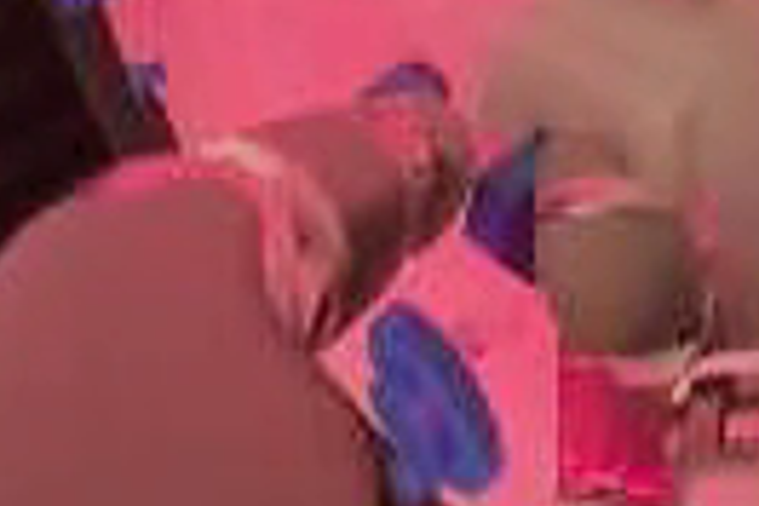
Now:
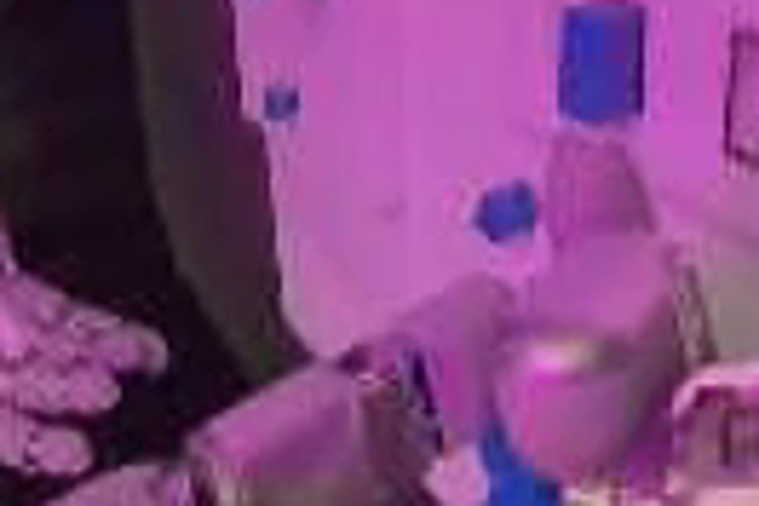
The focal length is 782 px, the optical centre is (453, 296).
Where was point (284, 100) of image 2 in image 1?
[155, 74]
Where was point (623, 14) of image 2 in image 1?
[416, 88]
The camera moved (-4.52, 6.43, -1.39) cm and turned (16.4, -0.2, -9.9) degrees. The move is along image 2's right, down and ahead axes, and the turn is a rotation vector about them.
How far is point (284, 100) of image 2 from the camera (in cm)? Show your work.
In image 1: (155, 74)
Lens distortion: too large to triangulate
Depth by eye: about 33.5 cm
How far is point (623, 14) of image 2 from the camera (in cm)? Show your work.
In image 1: (416, 88)
Lens distortion: too large to triangulate
Depth by eye: about 17.7 cm
